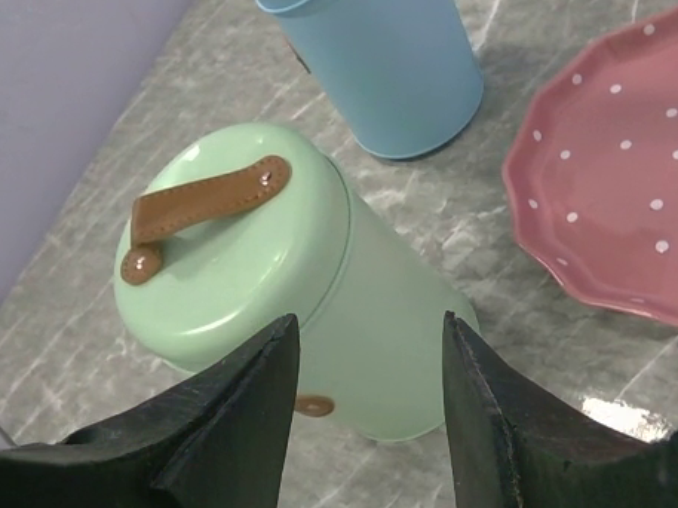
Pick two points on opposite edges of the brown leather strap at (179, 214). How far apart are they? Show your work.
True span: about 6.3 cm
Edges: (130, 247), (268, 156)
Span in the image = sqrt((268 - 130)^2 + (247 - 156)^2) = 165 px
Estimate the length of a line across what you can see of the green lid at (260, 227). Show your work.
True span: about 10.3 cm
Edges: (115, 292), (344, 190)
Span in the image = sqrt((344 - 115)^2 + (292 - 190)^2) = 251 px
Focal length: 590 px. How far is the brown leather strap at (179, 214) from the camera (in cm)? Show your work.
Depth = focal length * true span / span in the image = 590 * 6.3 / 165 = 22.5 cm
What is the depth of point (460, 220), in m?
0.380
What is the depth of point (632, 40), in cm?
35.0
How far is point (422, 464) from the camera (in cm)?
32.0
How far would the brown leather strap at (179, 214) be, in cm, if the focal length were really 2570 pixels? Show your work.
Depth = focal length * true span / span in the image = 2570 * 6.3 / 165 = 98.1 cm
